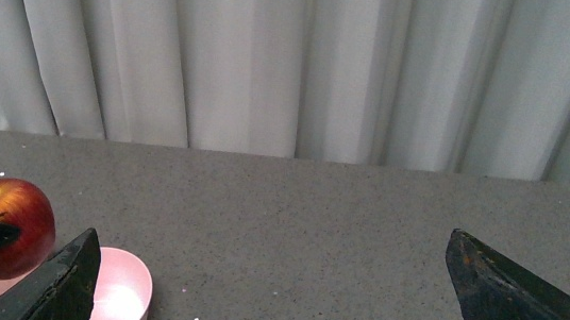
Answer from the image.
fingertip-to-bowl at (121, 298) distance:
0.38 m.
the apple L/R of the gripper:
Left.
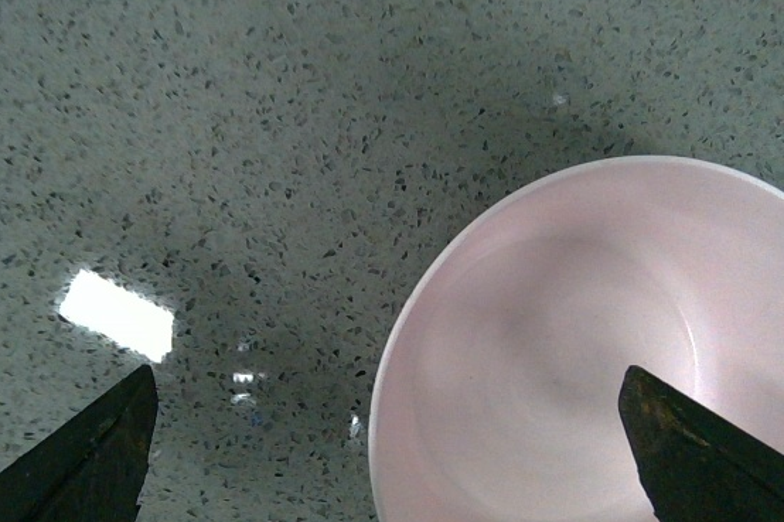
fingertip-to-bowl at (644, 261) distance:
0.10 m.
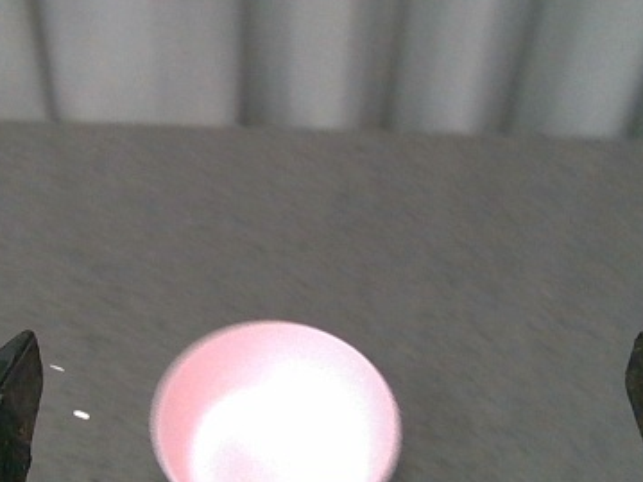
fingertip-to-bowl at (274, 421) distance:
0.33 m.
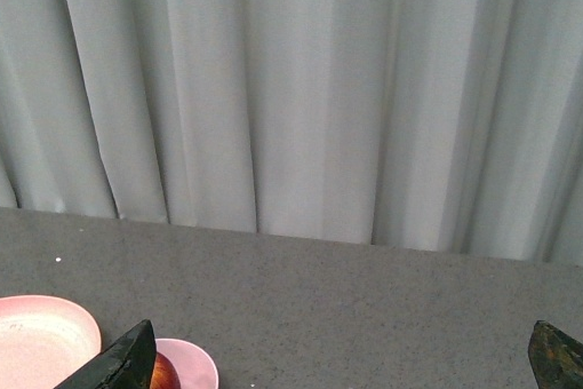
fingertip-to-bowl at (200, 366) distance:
0.36 m.
